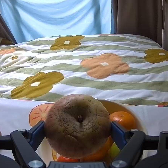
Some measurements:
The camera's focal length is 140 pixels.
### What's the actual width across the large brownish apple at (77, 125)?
5.7 centimeters

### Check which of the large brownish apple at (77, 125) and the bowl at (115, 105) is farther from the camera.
the bowl

